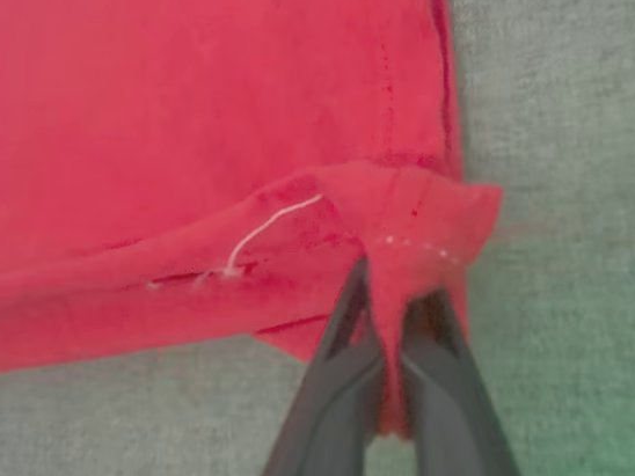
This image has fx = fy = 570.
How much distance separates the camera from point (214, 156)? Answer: Roughly 140 millimeters
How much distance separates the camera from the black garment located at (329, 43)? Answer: There isn't a black garment in this view.
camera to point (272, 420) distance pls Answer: Roughly 128 millimeters
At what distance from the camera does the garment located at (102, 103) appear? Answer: Roughly 162 millimeters
